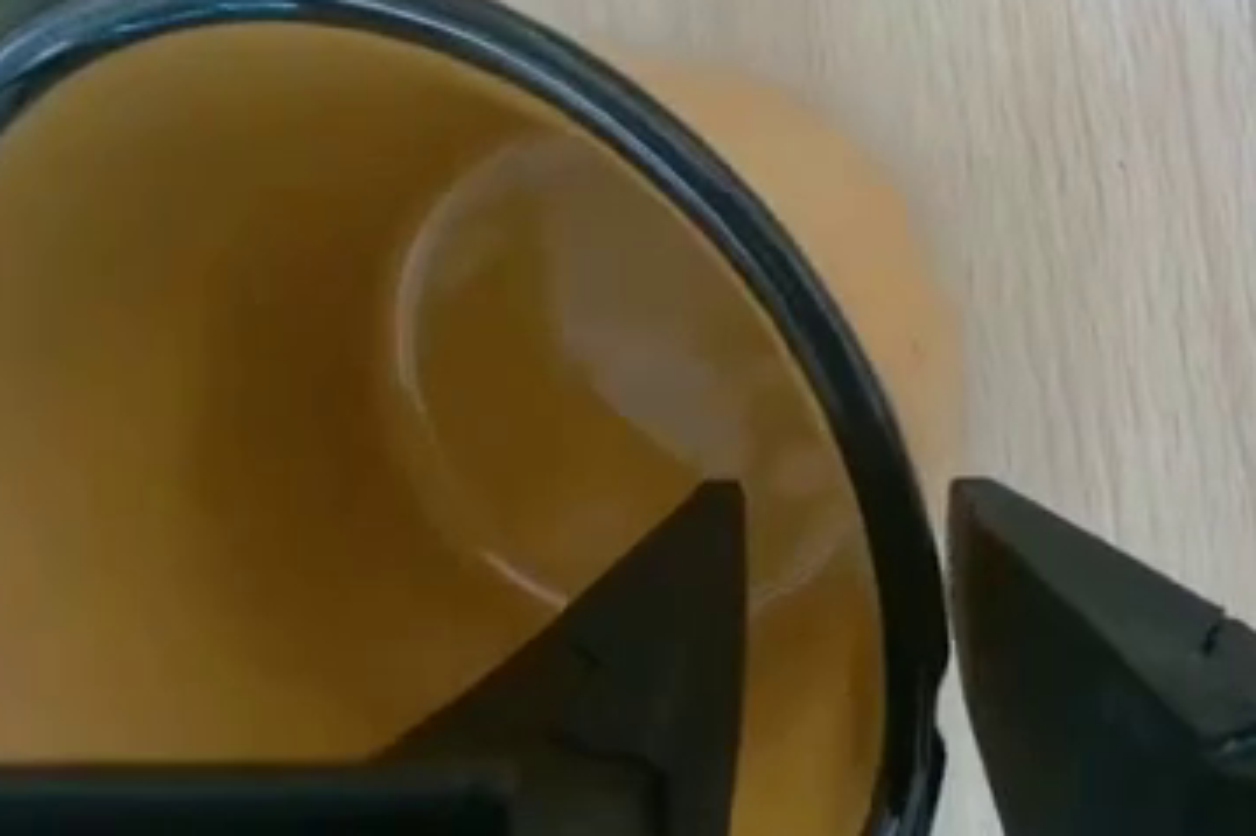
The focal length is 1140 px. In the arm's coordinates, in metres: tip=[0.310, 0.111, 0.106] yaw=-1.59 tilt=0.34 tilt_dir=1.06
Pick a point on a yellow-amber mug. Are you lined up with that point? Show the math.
Yellow-amber mug: at (138, 376)
Where the gripper would land: (972, 301)
Offset right in the image ≈ -0.092 m
Offset up in the image ≈ 0.004 m
Image right, in the arm's axes = (cos(yaw), sin(yaw)) = (cos(-1.59), sin(-1.59)) = (-0.019, -1.000)
Image up, in the arm's axes = (-sin(yaw), cos(yaw)) = (1.000, -0.019)
Move = offset right · image right + offset up · image up = -0.092 · (-0.019, -1.000) + 0.004 · (1.000, -0.019) = (0.006, 0.092) m
Target = tip + move = (0.310, 0.111) + (0.006, 0.092) = (0.316, 0.203) m
Length of the move = √(0.006² + 0.092²) = 0.092 m
Lined up (within 0.02 m)? 0.092 ≥ 0.02, so no
